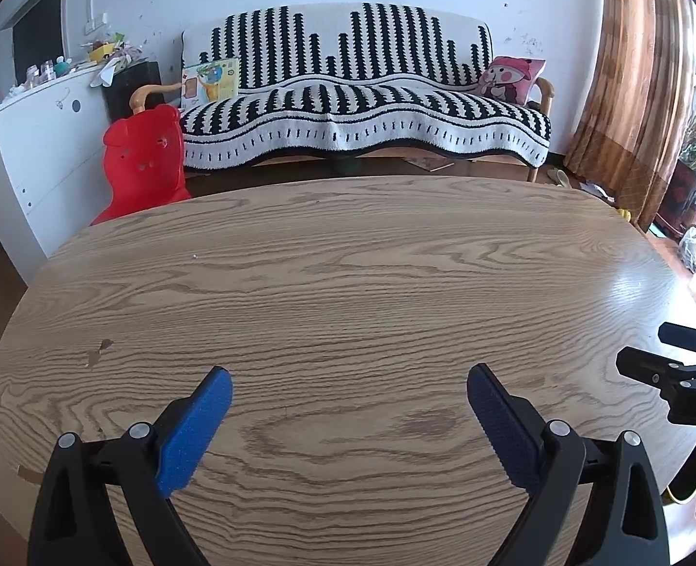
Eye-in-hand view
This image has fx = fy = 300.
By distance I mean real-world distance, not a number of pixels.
> Please give distance of the spot at pixel [311, 494] from the spot at pixel [425, 425]. Write numbers in words.
nine centimetres
> Can you tell if the spot at pixel [558, 81] is closer to the camera than the spot at pixel [287, 287]? (yes/no)
no
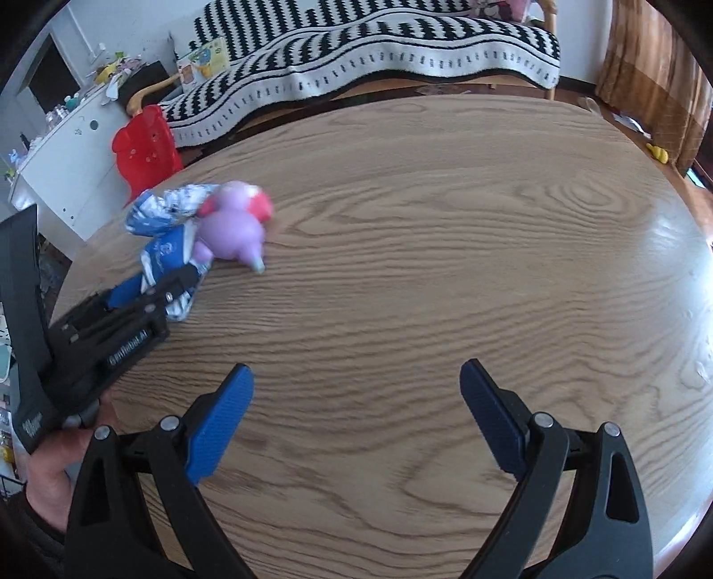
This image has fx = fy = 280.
> Please give distance of the spot at pixel [421, 218] from the spot at pixel [403, 75]. Write numbers in words.
seventy-five centimetres
> Can you tell if the spot at pixel [403, 75] is closer to the camera than the spot at pixel [394, 239]? (yes/no)
no
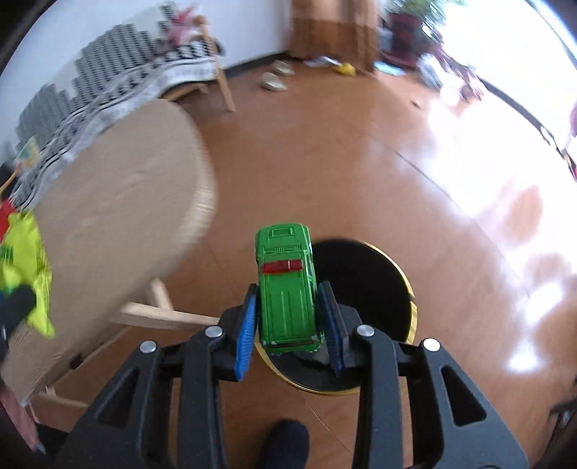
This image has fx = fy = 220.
> Please give distance of the spot at pixel [238, 73] from the spot at pixel [284, 155]. Write numbers in words.
one hundred thirty-nine centimetres
> Can you tell if the spot at pixel [174, 123] is closer to the camera than the spot at pixel [152, 264]? (yes/no)
no
